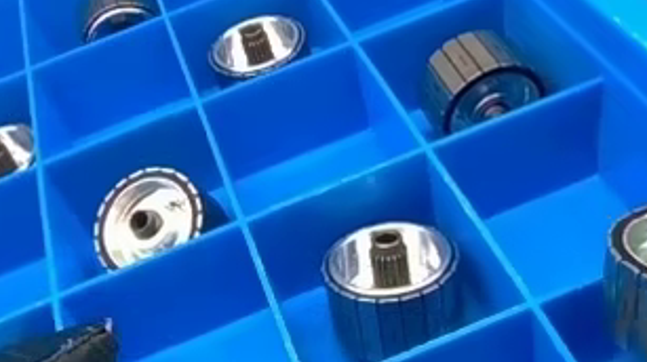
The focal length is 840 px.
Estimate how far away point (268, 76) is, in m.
0.25
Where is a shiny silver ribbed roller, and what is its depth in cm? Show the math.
Pixel: (388, 272)
Endpoints: (332, 307), (456, 266)
Size in pixels = √((456 - 332)² + (307 - 266)²) = 131 px
Actual size ≈ 3.2 cm
Depth = focal length · actual size / size in pixels = 840 · 3.2 / 131 = 20.5 cm
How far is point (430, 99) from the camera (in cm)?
25.1
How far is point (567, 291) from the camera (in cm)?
17.8
